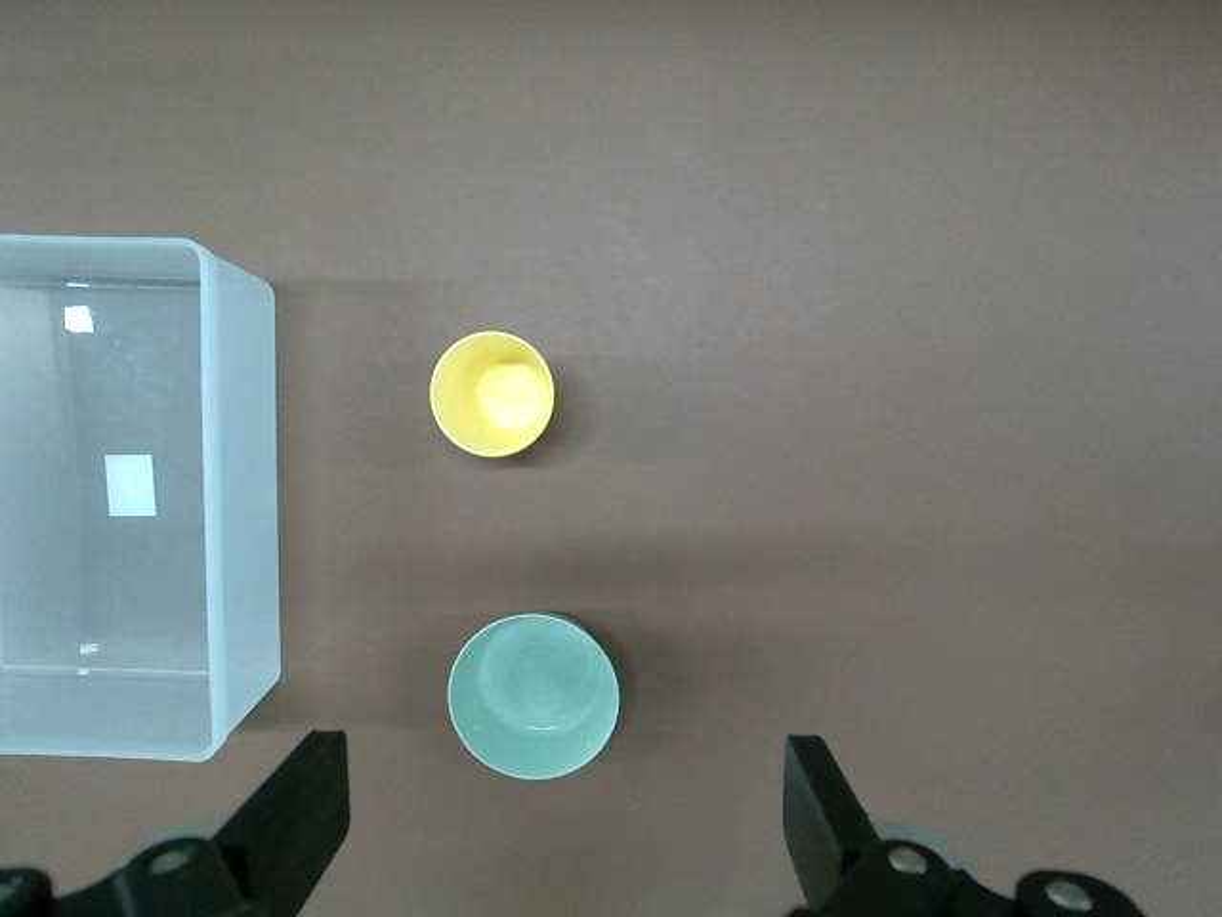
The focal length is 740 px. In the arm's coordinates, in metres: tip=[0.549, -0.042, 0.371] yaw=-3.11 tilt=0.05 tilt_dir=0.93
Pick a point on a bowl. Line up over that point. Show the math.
Bowl: pixel (531, 698)
Spot straight below the gripper: (619, 485)
Offset right in the picture ~ -0.070 m
Offset up in the picture ~ -0.162 m
Picture right, in the arm's axes = (cos(yaw), sin(yaw)) = (cos(-3.11), sin(-3.11)) = (-1.000, -0.032)
Picture up, in the arm's axes = (-sin(yaw), cos(yaw)) = (0.032, -1.000)
Move = offset right * picture right + offset up * picture up = -0.070 * (-1.000, -0.032) + (-0.162) * (0.032, -1.000) = (0.065, 0.164) m
Goal = tip + move = (0.549, -0.042) + (0.065, 0.164) = (0.614, 0.122) m
Length of the move = sqrt(0.065**2 + 0.164**2) = 0.176 m
Lined up to begin with (within 0.02 m)? 0.176 >= 0.02, so no
